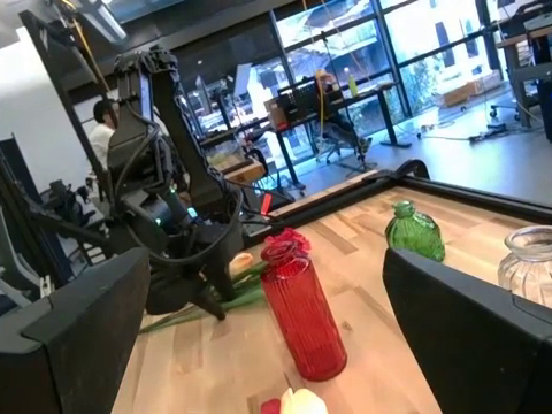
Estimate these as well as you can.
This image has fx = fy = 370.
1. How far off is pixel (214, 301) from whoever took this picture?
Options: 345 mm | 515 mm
515 mm
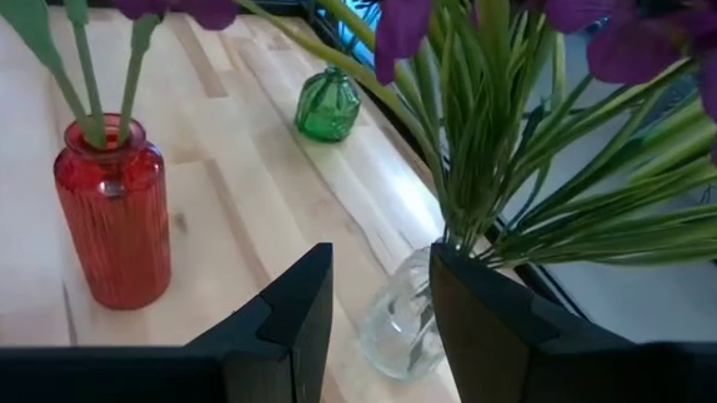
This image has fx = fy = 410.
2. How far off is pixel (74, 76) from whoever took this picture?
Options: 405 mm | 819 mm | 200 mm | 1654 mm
405 mm
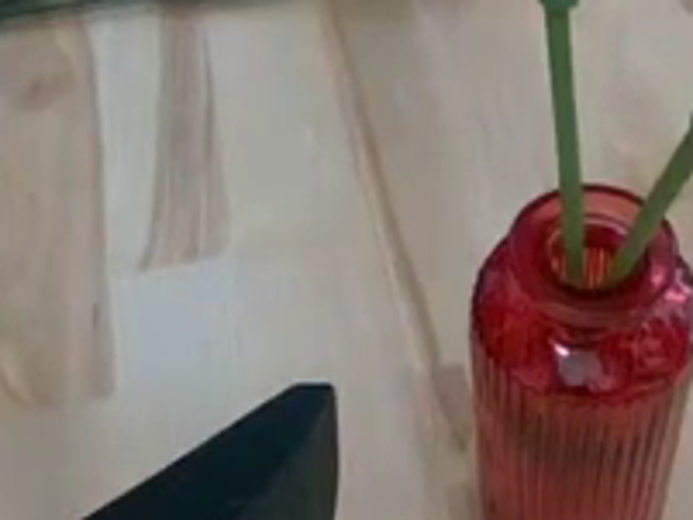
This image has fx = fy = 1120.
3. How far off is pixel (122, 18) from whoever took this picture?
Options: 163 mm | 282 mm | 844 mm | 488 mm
488 mm
